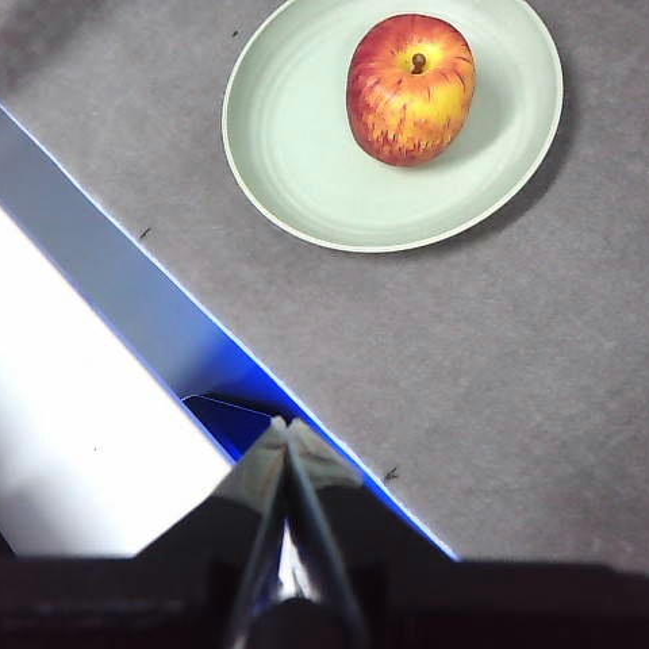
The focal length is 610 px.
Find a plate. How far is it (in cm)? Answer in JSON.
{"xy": [299, 165], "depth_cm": 39.0}
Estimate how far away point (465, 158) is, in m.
0.367
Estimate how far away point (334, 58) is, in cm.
40.7
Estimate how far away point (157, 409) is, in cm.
36.1
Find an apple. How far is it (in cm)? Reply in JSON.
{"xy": [410, 84], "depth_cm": 31.1}
